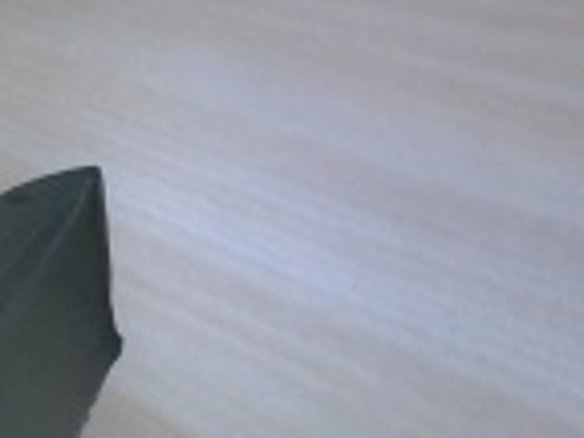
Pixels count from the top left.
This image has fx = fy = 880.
Pixel (472,314) or pixel (123,229): which one is nearer the camera? pixel (472,314)
Less than 70 mm from the camera: is that where pixel (403,160) is? no
Distance of pixel (326,200) from the lens? I need it in millimeters. Leave out the unit. 167
Report the point-to-point distance between pixel (326,200) and pixel (204,435). I need it in millimeters. Leave out the unit. 47
Quick one: depth of pixel (18,2)? I need it in millimeters. Leave out the unit. 217
What's the spatial distance between pixel (403,160) and pixel (123,229)? I need it in millimeters. Leave out the unit. 58
